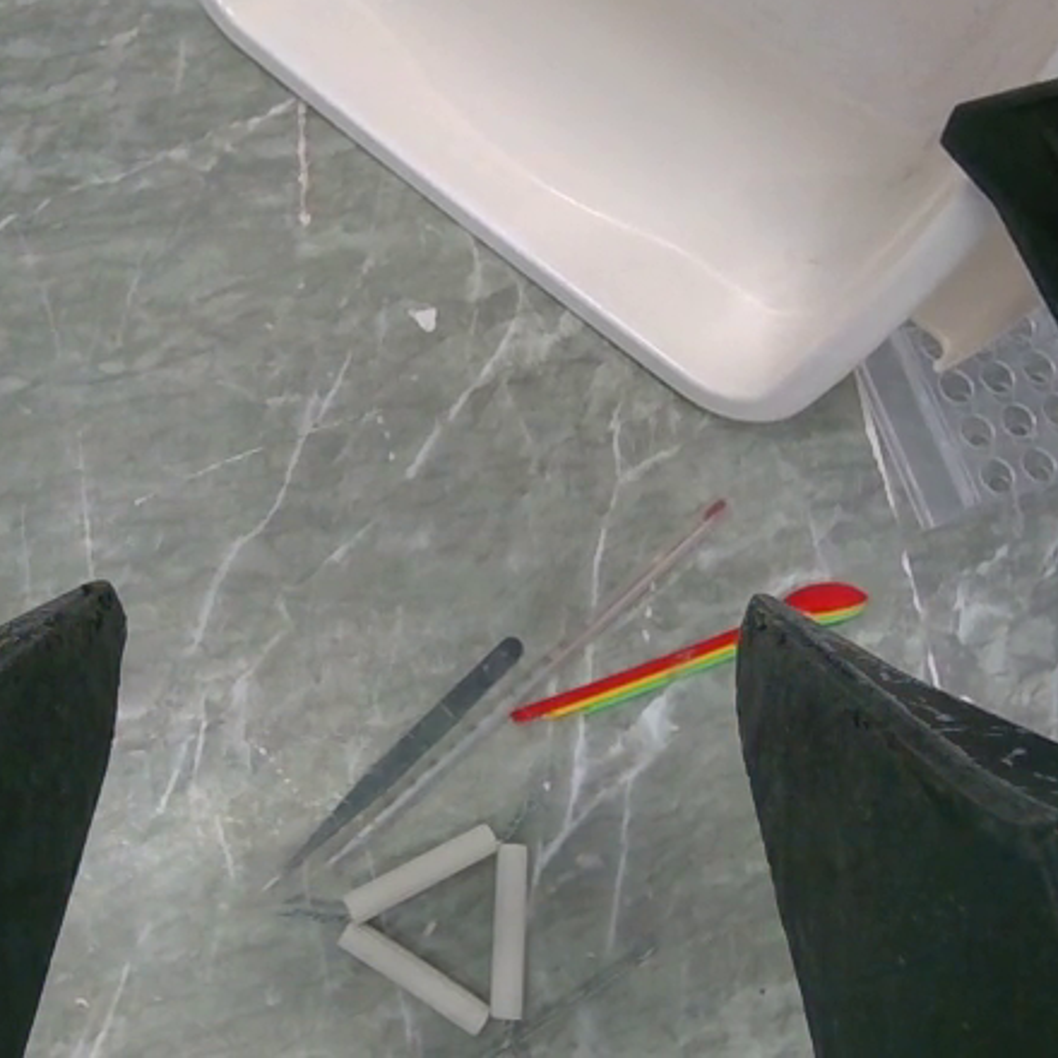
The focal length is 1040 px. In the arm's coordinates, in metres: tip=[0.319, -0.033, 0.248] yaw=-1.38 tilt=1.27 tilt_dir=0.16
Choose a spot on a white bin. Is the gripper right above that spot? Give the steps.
White bin: pixel (662, 82)
Where the gripper would land: (391, 784)
Error right in the picture: about 0.091 m
Error up in the picture: about 0.249 m
Picture right, in the arm's axes = (cos(yaw), sin(yaw)) = (cos(-1.38), sin(-1.38)) = (0.190, -0.982)
Picture up, in the arm's axes = (-sin(yaw), cos(yaw)) = (0.982, 0.190)
Move = error right * picture right + error up * picture up = 0.091 * (0.190, -0.982) + 0.249 * (0.982, 0.190) = (0.262, -0.042) m
Goal = tip + move = (0.319, -0.033) + (0.262, -0.042) = (0.581, -0.075) m
Distance to move = sqrt(0.262^2 + (-0.042)^2) = 0.265 m
Lined up (within 0.02 m)? 0.265 >= 0.02, so no
